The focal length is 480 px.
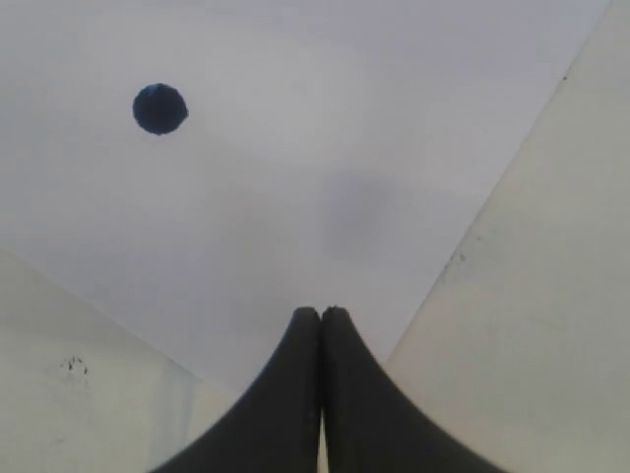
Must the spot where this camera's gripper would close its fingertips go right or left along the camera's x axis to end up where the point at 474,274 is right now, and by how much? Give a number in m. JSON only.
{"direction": "right", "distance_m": 0.048}

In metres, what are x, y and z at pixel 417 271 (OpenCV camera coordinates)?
(0.032, 0.017, 0.149)

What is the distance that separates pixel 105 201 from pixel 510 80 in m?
0.132

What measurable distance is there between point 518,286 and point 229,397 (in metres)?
0.093

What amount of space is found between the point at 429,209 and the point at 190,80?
3.34 inches

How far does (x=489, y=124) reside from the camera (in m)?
0.156

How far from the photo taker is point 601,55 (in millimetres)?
161

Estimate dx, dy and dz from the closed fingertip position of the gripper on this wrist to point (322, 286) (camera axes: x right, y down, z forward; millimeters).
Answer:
(1, -10, 27)

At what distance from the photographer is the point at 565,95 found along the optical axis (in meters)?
0.158

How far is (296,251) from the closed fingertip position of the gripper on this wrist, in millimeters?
35

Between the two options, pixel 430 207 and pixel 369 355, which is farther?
pixel 430 207

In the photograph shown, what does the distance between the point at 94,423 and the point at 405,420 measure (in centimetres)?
10.4

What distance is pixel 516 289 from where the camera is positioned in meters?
0.150

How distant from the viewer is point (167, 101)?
0.151 meters

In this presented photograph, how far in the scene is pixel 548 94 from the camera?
0.518ft

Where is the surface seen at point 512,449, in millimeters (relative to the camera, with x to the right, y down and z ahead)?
(58, 69, 144)

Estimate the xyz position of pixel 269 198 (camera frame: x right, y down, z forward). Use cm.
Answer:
(-1.4, -0.5, 14.9)

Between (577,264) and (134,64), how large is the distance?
151 millimetres

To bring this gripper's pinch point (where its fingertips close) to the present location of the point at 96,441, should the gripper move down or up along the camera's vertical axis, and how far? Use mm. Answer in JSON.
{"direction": "down", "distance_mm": 32}

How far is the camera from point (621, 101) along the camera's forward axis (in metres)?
0.159

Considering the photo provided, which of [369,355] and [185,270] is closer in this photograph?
[369,355]

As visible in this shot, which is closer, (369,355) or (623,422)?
(369,355)

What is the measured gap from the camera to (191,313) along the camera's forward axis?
14.3 centimetres

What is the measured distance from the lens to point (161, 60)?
152 mm
